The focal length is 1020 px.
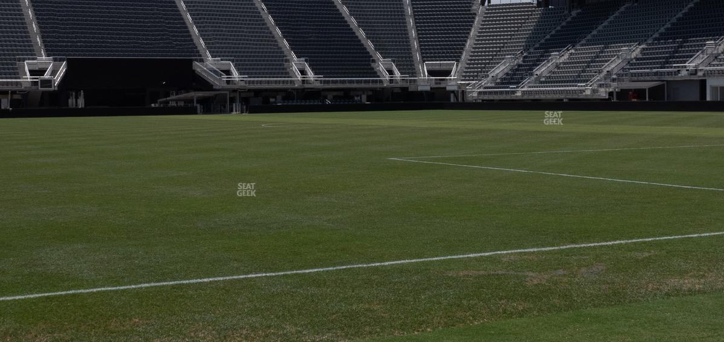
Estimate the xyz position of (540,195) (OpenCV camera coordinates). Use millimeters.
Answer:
(2704, 377, 15373)

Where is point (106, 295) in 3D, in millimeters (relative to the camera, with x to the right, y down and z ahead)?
(-2076, 1010, 8394)

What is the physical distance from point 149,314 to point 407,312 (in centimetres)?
192

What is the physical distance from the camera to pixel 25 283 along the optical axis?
8925mm

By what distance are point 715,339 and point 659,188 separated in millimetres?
9823

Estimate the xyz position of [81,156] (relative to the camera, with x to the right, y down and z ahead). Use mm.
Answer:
(-7190, -387, 26331)

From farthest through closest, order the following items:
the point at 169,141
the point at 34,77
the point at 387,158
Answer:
1. the point at 34,77
2. the point at 169,141
3. the point at 387,158

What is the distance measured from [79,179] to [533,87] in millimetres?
59735

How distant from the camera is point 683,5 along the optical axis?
76.1m

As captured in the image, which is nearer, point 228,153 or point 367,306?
point 367,306

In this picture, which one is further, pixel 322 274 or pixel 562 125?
pixel 562 125

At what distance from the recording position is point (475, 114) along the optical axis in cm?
6479

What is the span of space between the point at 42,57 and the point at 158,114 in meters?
10.3

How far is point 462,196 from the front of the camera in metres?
15.5

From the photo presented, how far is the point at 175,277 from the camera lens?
914cm

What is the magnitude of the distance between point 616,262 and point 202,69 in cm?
7217

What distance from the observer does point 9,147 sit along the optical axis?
30812mm

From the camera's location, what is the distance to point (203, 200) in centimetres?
1540

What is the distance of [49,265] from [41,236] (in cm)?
203

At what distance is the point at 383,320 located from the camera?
731 centimetres

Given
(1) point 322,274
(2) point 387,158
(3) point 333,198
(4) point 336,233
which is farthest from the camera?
(2) point 387,158

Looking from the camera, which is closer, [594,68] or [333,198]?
[333,198]

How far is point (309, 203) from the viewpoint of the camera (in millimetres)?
14718
